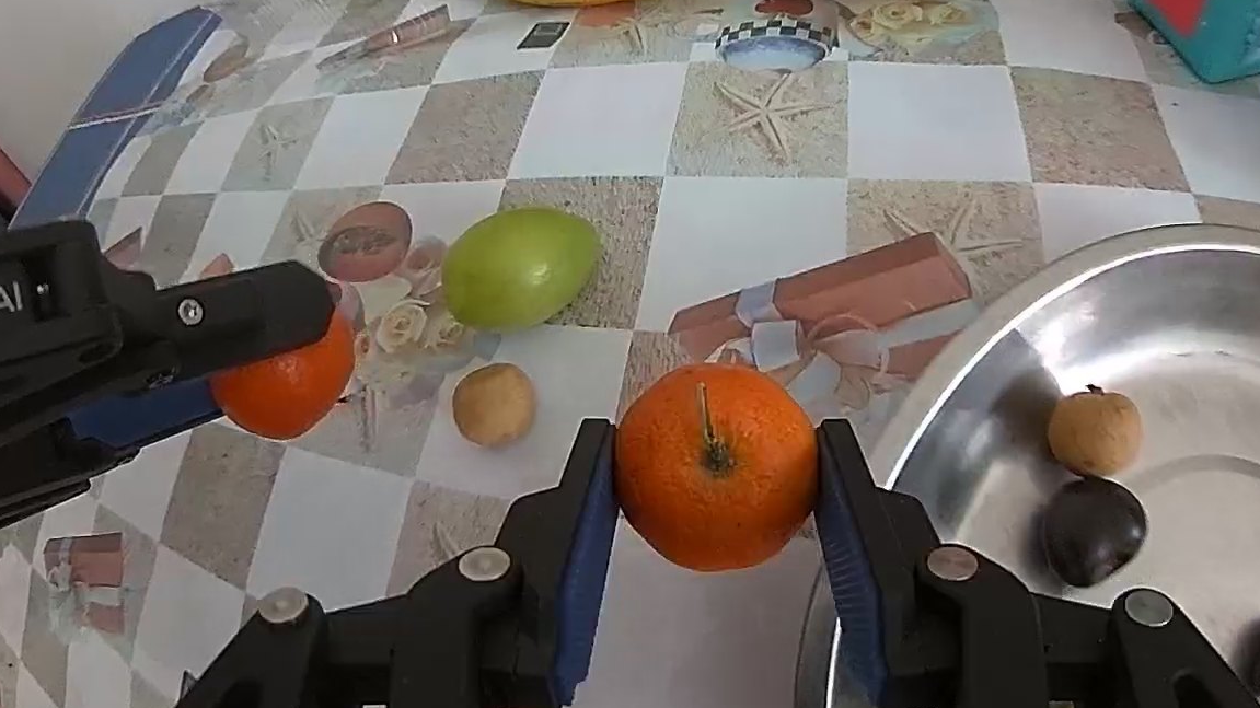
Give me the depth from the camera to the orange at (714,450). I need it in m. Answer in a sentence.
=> The orange at (714,450) is at a depth of 0.104 m.
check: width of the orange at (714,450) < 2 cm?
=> no
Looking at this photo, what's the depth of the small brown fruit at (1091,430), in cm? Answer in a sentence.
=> Along the camera's viewing axis, the small brown fruit at (1091,430) is 15.1 cm out.
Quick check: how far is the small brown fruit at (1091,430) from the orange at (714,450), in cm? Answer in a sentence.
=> Going straight from the small brown fruit at (1091,430) to the orange at (714,450) covers 11.1 cm.
